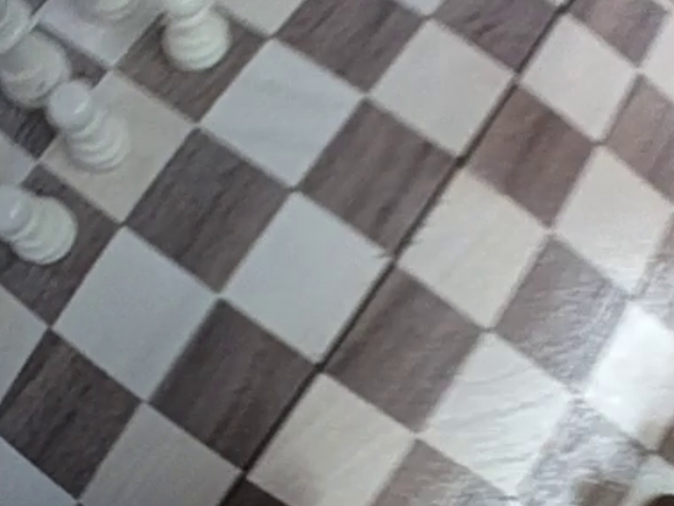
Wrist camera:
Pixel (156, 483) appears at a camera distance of 13 centimeters.
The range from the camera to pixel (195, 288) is 14 centimeters.
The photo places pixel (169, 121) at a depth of 14 centimeters.
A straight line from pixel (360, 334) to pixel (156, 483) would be 6 centimeters long.
